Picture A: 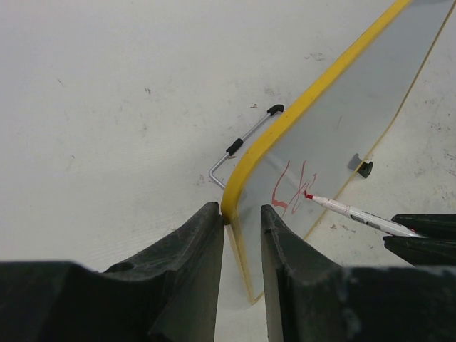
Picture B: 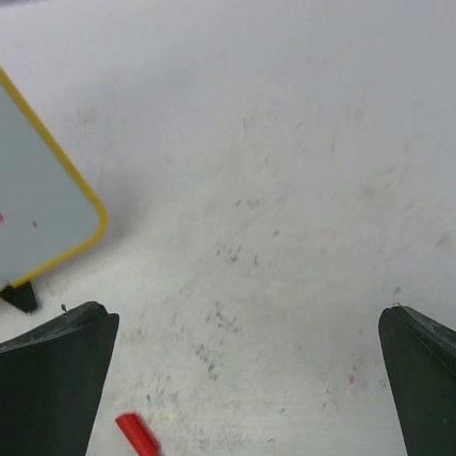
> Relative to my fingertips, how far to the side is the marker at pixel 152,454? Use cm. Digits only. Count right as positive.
-6.9
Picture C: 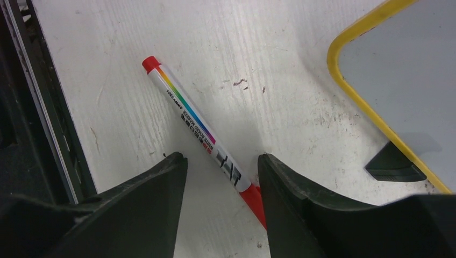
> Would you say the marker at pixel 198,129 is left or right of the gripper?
left
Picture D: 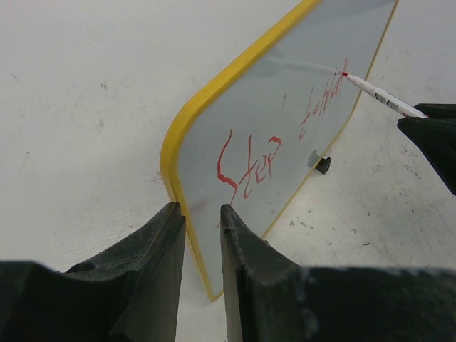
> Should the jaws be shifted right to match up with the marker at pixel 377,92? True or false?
True
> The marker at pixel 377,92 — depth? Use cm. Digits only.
28.2
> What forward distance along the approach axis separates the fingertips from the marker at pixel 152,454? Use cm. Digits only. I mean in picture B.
2.0
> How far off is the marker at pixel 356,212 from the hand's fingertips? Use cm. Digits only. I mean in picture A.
13.2
